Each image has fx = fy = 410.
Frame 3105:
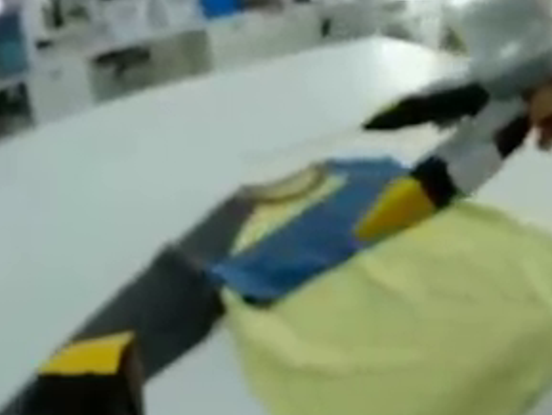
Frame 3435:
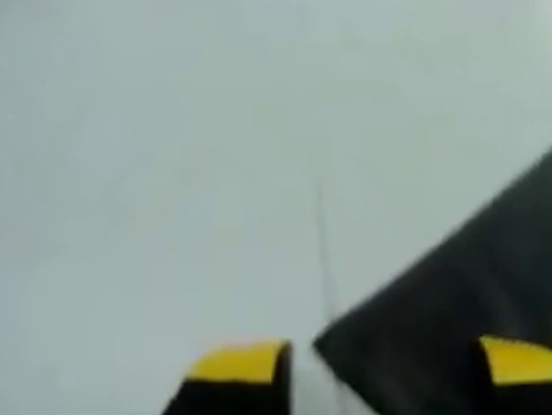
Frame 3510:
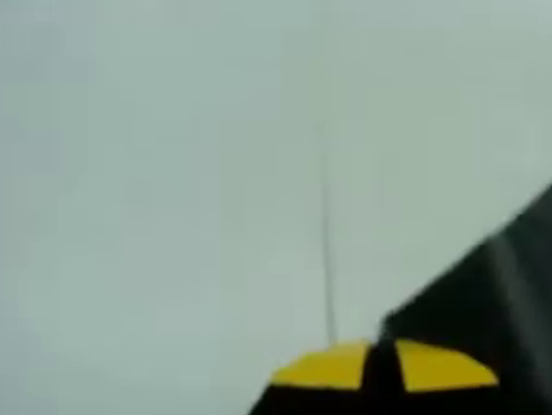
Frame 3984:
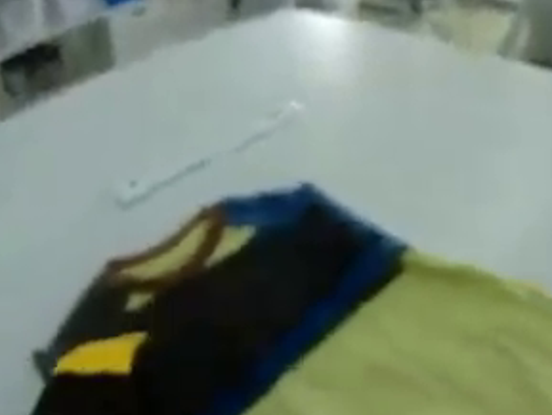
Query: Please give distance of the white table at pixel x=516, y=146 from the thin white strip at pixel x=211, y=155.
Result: 39.9 cm
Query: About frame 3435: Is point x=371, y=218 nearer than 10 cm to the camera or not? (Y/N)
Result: N
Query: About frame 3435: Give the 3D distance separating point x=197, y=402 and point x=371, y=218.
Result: 11.3 cm
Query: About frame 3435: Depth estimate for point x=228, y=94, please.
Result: 24.7 cm
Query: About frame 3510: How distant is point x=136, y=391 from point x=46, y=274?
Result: 6.9 cm
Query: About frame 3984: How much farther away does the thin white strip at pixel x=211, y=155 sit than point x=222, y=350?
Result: 23.1 cm
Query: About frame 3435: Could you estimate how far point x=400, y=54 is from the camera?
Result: 25.9 cm
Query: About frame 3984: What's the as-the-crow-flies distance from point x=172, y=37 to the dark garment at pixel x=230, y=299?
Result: 224.5 cm
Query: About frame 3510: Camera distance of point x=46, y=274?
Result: 15.6 cm
